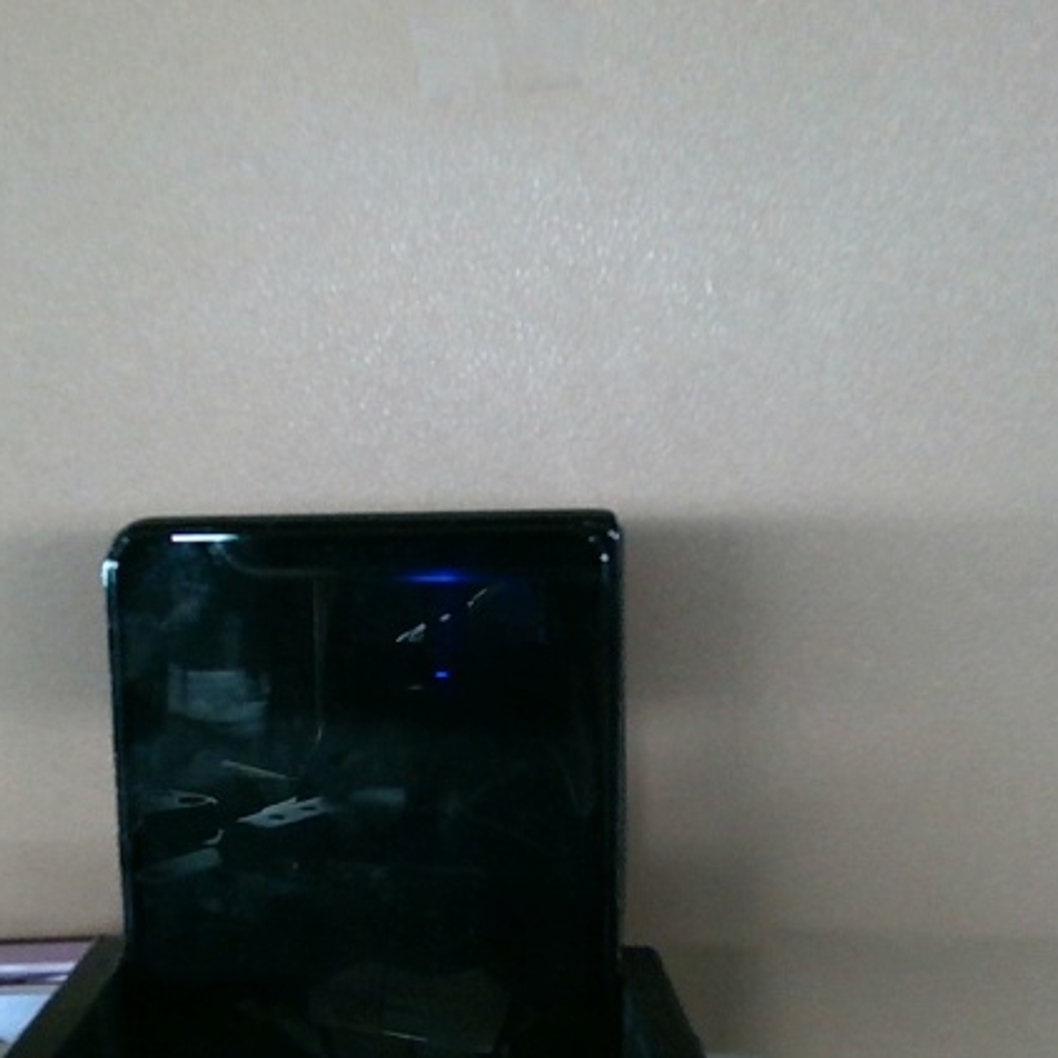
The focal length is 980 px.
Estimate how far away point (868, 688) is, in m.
0.150
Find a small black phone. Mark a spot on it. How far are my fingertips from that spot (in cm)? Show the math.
Where the fingertips would meet: at (375, 980), depth ≈ 16.4 cm
Small black phone: at (369, 708), depth ≈ 13.2 cm
Ahead = object depth - fingertip depth = 13.2 - 16.4 = -3.2 cm
Right of the fingertips ≈ 0.1 cm
Down from the fingertips ≈ -4.9 cm
Distance = sqrt(ahead^2 + right^2 + down^2) = sqrt((-3.2)^2 + 0.1^2 + (-4.9)^2) = 5.9 cm
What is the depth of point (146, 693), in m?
0.135
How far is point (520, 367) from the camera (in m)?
0.147
